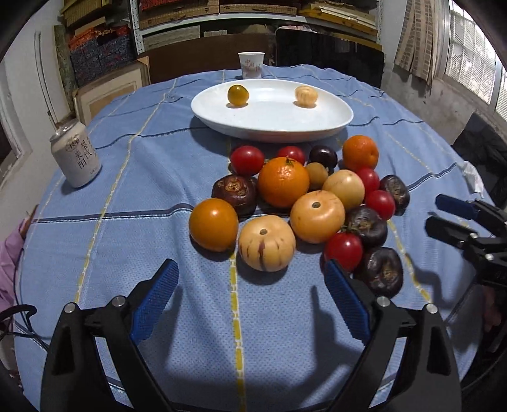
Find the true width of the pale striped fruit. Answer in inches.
1.5in
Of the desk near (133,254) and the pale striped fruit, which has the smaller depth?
the pale striped fruit
